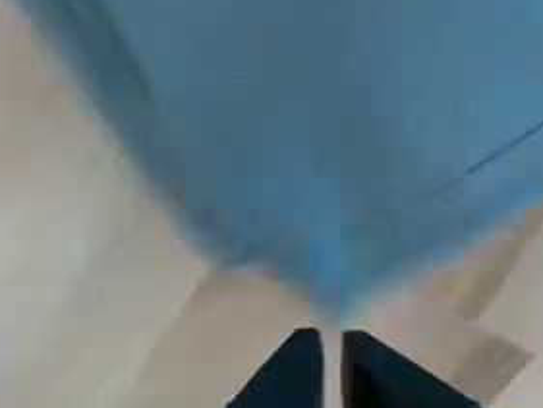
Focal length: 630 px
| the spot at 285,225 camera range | 14 centimetres |
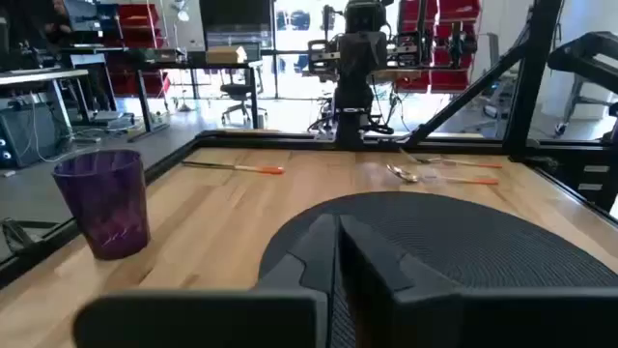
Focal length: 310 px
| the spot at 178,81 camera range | 374 centimetres |
